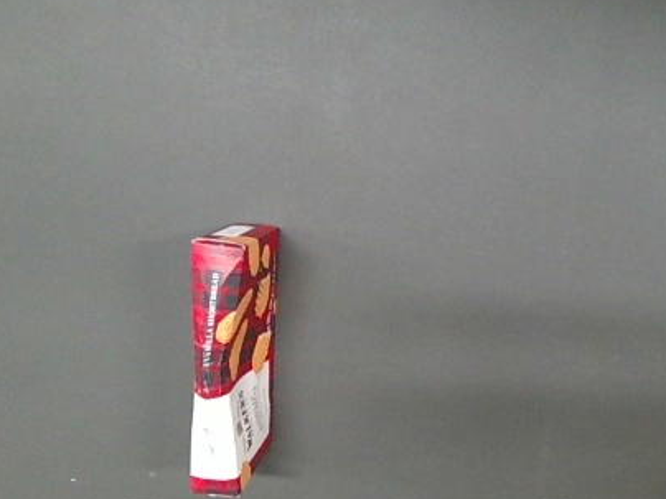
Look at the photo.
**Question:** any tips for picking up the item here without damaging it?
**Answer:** Grip it gently across its narrow sides so the thin carton doesn't get crushed.

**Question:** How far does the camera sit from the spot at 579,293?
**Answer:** around 52.8 cm

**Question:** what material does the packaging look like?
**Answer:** It looks like thin printed cardboard.

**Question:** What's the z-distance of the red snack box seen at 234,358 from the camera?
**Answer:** around 47.4 cm

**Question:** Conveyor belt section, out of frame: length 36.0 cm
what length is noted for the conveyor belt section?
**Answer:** 36.0 cm

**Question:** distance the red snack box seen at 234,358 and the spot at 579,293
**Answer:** around 29.1 cm

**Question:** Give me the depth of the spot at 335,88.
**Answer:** around 52.3 cm

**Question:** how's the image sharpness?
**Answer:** A bit soft and low-res.

